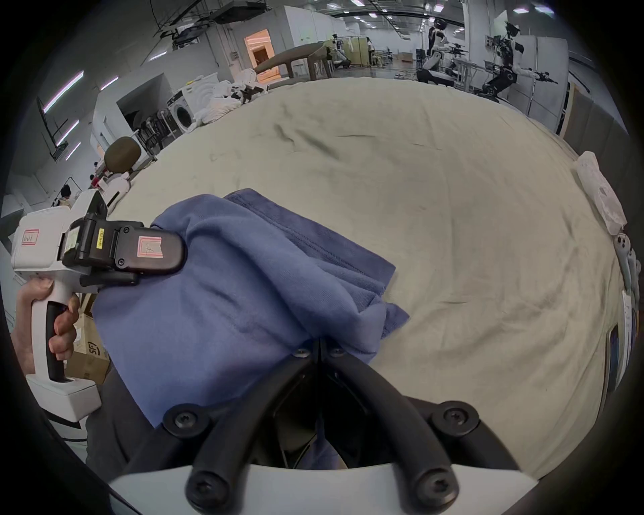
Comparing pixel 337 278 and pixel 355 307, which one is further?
pixel 337 278

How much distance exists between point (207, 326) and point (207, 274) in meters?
0.041

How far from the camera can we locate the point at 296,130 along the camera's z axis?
0.905 ft

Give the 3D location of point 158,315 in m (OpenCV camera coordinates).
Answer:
(-0.137, 0.048, 0.115)

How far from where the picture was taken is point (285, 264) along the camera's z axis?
115 mm

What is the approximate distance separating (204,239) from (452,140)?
1.121ft

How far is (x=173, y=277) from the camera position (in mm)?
135

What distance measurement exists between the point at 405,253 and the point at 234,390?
15.0 centimetres

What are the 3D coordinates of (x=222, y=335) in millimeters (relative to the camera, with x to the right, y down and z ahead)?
(-66, 51, 108)

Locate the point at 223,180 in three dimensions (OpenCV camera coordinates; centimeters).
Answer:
(-13.9, -10.8, 23.0)

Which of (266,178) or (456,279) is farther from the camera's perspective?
(266,178)

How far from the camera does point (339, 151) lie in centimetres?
21.5

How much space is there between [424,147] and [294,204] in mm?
186

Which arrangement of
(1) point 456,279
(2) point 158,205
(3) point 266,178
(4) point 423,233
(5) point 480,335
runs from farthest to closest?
(2) point 158,205 → (3) point 266,178 → (4) point 423,233 → (1) point 456,279 → (5) point 480,335

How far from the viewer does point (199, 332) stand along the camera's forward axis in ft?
0.359

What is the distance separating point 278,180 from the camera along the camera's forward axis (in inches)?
7.88

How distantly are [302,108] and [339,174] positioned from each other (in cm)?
32.3

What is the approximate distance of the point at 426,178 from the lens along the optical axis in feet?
0.549

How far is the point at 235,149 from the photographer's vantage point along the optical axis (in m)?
0.287

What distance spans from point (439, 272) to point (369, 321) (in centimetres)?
6.6

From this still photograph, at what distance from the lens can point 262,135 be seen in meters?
0.296

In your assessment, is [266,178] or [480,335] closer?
[480,335]

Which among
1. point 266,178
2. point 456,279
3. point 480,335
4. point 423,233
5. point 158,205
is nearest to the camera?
point 480,335
